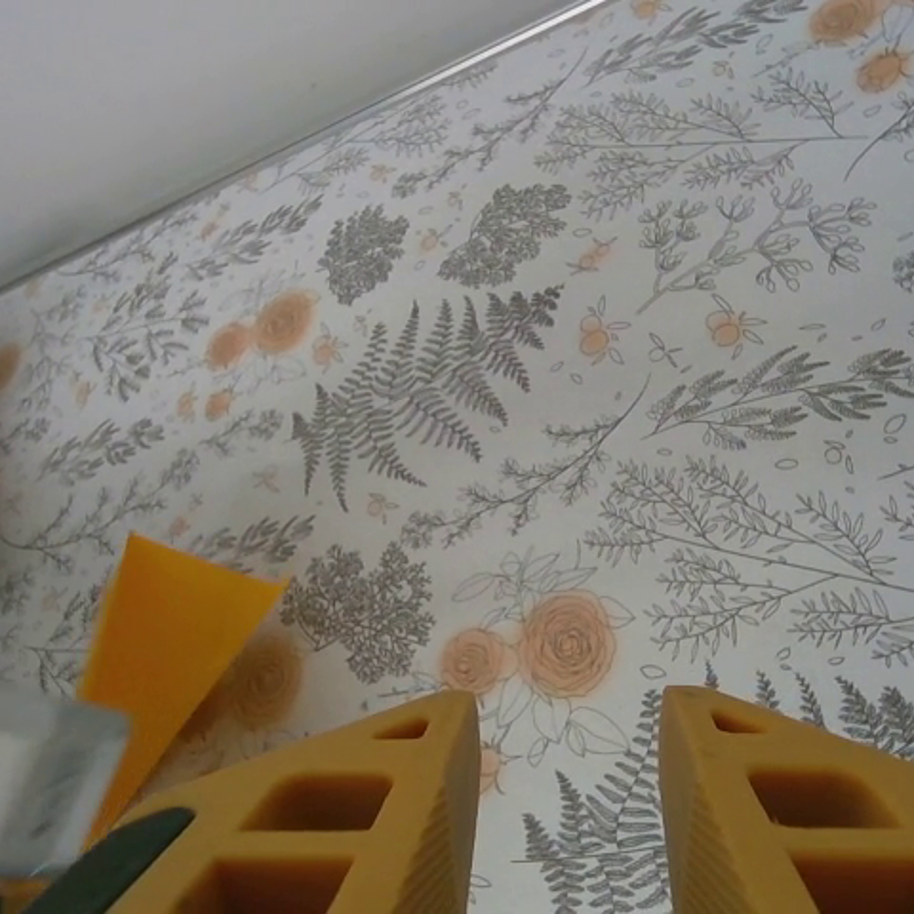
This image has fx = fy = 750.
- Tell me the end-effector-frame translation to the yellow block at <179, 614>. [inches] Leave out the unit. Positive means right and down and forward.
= (-7.0, 5.7, 8.1)
